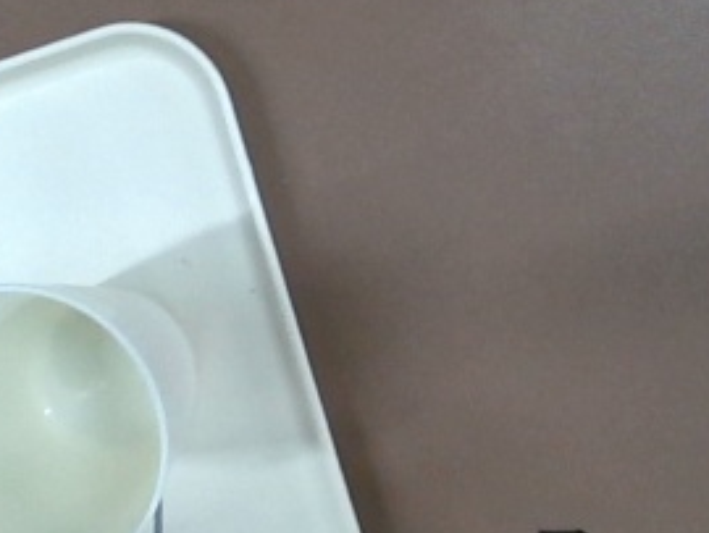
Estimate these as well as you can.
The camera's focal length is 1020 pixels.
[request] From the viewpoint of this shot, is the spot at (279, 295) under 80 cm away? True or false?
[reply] true
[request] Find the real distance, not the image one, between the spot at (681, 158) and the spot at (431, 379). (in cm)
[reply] Roughly 10.3 cm in a straight line.
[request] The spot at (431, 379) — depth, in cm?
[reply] 32.8 cm from the camera.
